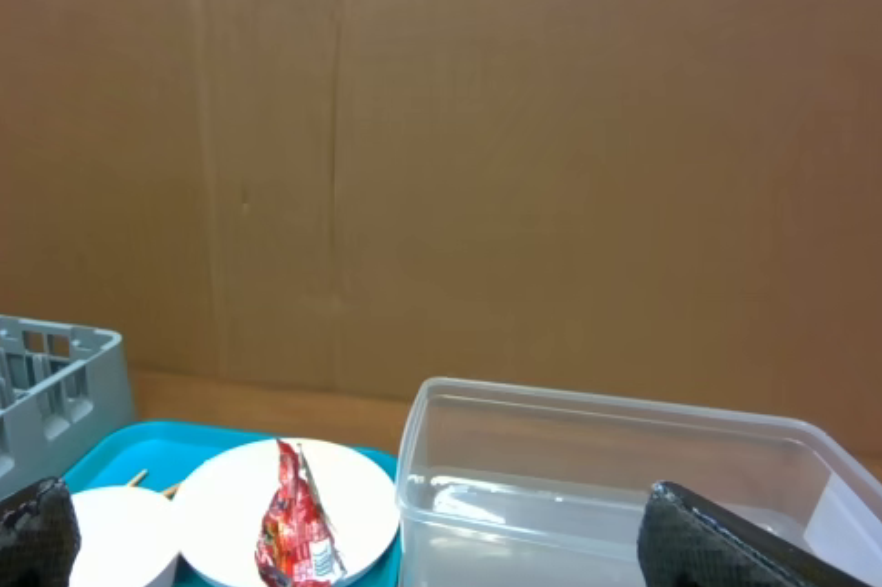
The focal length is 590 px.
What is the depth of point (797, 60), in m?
0.50
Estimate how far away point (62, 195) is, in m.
0.70
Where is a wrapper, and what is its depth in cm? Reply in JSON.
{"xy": [291, 518], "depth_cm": 44.3}
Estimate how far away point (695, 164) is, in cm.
54.3
